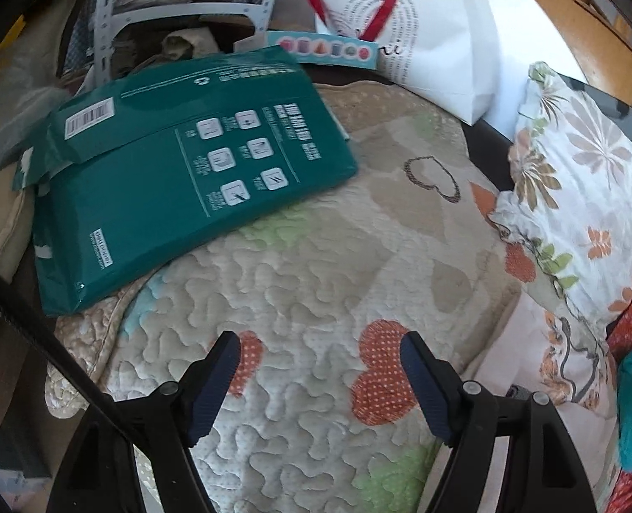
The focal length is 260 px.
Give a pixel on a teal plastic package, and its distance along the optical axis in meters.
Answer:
(171,180), 0.180 meters

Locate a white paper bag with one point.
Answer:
(434,49)

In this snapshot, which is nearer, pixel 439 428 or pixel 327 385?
pixel 439 428

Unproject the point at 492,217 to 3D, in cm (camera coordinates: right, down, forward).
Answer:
(29.0, -6.6, 35.4)

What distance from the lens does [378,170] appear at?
1.093 ft

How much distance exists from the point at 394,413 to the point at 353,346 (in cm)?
6.5

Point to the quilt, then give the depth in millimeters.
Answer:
(307, 287), 211 millimeters

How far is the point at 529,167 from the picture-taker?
33.5 centimetres

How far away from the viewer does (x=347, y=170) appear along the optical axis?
271 mm

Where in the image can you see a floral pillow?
(579, 184)

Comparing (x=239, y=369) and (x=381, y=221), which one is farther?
(x=381, y=221)

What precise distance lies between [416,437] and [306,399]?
98mm

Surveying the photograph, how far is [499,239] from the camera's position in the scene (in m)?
0.34

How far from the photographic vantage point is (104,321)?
14.5 cm

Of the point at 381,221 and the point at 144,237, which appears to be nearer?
the point at 144,237

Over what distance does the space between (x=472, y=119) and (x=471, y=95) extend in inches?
2.34

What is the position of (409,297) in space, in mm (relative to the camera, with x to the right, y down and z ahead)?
(91, 39, 237)

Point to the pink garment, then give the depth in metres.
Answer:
[532,354], 0.242 metres

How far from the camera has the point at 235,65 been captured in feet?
0.72

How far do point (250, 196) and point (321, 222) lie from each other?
7.5 cm

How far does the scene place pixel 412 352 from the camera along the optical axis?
9.5cm

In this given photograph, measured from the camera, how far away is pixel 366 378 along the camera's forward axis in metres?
0.18
